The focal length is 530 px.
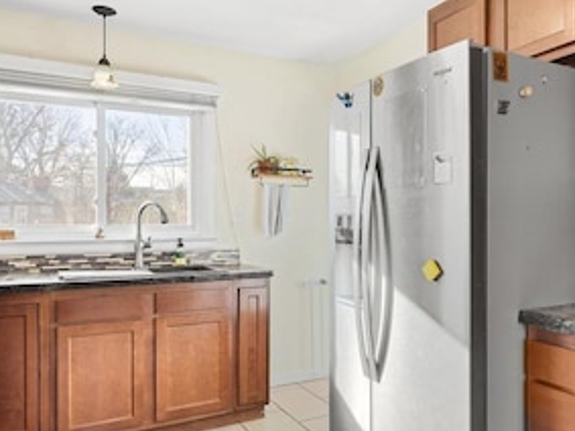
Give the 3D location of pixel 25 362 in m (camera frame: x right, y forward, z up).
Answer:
(-1.24, 2.74, -0.73)

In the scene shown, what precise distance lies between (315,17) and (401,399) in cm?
231

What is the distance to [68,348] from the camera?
2806 millimetres

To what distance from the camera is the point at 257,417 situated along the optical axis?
3.21m

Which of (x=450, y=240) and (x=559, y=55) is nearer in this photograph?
(x=450, y=240)

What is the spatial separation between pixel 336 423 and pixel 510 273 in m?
1.07

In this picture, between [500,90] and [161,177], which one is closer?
[500,90]

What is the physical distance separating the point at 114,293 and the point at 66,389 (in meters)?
0.52

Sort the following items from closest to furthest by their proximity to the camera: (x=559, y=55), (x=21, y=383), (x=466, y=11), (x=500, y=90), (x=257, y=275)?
(x=500, y=90)
(x=559, y=55)
(x=466, y=11)
(x=21, y=383)
(x=257, y=275)

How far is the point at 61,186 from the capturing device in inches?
138

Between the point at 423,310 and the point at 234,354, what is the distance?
1722 millimetres

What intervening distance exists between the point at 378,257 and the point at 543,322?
0.62m

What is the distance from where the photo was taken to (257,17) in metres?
3.27

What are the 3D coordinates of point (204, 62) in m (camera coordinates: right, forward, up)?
(-0.52, 3.81, 1.02)

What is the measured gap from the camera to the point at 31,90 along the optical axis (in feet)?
11.1

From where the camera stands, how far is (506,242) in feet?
5.18

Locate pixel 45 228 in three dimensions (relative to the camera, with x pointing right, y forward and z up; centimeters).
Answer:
(-140, 342, -10)

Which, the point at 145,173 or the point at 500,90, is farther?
the point at 145,173

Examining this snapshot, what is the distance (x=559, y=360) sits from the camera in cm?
148

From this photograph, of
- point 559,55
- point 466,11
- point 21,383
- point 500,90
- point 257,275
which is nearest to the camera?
point 500,90

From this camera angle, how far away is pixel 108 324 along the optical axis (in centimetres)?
288

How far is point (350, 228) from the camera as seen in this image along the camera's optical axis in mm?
2130

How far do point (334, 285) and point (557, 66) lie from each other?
1204 mm
